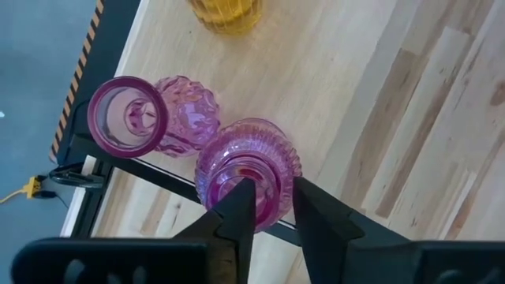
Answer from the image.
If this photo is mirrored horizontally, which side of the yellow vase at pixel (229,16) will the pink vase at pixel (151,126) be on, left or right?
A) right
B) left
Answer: A
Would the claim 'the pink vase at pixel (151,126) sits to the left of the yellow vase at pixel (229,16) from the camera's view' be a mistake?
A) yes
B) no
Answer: B
